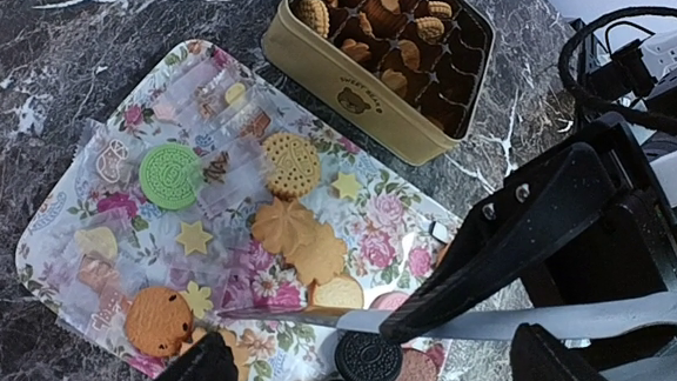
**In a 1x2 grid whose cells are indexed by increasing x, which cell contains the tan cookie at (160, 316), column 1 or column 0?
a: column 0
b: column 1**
a

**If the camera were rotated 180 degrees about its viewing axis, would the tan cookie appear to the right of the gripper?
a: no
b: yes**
b

